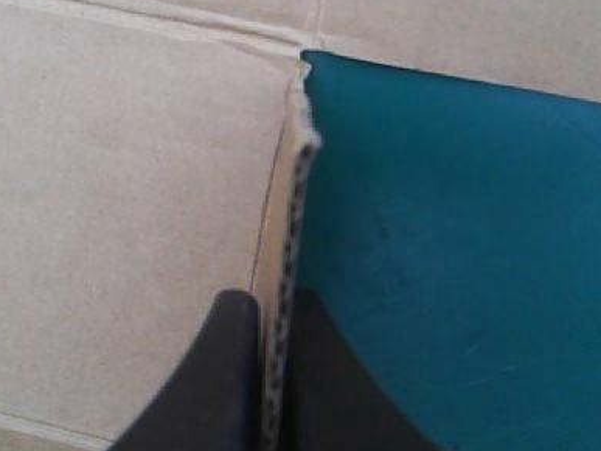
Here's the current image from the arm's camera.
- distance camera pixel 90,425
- It's about 20 cm away.
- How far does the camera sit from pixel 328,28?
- Its depth is about 15 cm.
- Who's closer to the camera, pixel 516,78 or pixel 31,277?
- Pixel 516,78, I think.
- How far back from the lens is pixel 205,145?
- Pixel 205,145 sits about 17 cm away.
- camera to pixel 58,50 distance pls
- Around 16 cm.
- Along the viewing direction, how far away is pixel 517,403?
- It's 18 cm away.
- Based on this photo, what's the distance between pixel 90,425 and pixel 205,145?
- approx 8 cm
